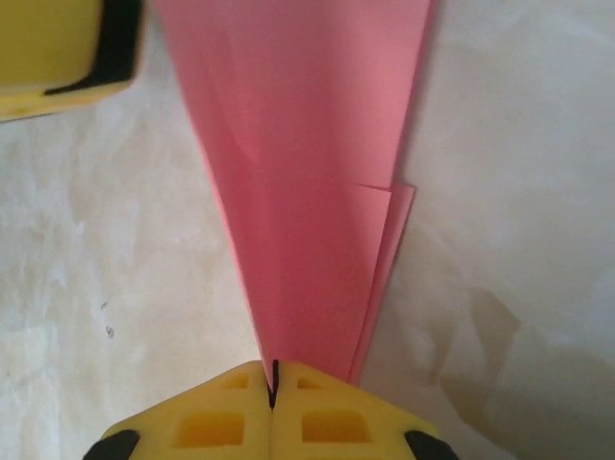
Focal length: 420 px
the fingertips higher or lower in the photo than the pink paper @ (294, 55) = Lower.
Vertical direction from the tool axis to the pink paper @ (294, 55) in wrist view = Up.
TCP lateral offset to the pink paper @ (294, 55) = Right: 0.2 in.
